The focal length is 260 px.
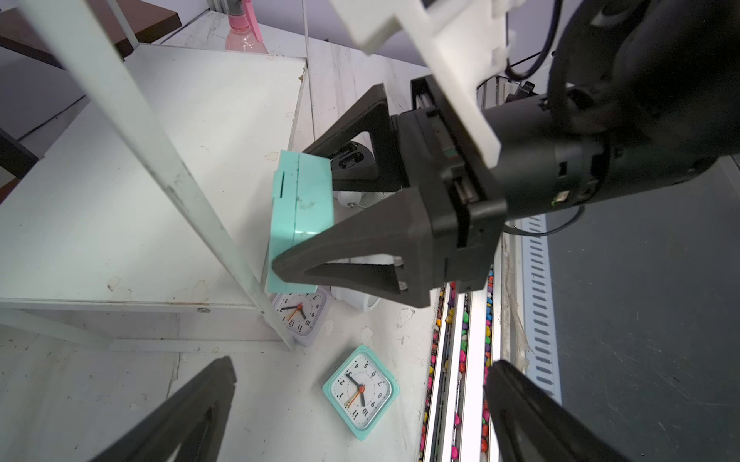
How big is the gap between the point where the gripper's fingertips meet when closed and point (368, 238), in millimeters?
47

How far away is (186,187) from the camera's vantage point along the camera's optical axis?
0.277 feet

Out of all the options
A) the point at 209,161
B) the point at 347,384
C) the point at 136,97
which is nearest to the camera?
the point at 136,97

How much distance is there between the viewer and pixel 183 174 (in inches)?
3.22

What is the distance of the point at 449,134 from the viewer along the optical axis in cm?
11.7

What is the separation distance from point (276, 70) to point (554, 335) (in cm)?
46.6

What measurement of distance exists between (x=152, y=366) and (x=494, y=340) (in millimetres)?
404

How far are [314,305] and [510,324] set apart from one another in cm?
25.8

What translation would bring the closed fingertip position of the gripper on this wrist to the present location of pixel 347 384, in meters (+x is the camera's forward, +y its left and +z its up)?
(0.179, 0.017, -0.105)

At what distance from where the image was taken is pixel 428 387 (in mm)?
301

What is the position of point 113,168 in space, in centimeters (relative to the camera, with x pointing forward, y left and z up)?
(21.4, 20.7, 4.6)

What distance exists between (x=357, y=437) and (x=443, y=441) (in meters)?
0.10

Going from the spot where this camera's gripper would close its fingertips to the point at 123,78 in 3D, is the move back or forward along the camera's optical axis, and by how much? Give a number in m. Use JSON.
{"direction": "back", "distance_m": 0.036}

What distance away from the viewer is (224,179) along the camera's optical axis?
218mm

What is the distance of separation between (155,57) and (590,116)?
0.41 meters

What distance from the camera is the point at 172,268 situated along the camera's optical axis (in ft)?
0.58

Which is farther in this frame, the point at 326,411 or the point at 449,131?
the point at 326,411

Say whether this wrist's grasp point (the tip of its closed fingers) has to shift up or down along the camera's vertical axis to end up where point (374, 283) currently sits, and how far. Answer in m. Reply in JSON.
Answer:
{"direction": "up", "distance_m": 0.024}

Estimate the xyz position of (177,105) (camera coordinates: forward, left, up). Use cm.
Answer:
(25.9, 18.6, 11.4)

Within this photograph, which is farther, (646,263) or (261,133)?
(646,263)

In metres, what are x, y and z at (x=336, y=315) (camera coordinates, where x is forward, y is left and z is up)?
(0.332, 0.036, -0.105)

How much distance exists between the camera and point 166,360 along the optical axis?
290 mm

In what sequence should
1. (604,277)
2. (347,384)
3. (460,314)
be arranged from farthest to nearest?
1. (604,277)
2. (460,314)
3. (347,384)

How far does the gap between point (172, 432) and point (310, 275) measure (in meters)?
0.07

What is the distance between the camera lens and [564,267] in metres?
0.39

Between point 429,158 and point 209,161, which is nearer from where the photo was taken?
point 429,158

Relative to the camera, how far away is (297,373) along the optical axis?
0.30 m
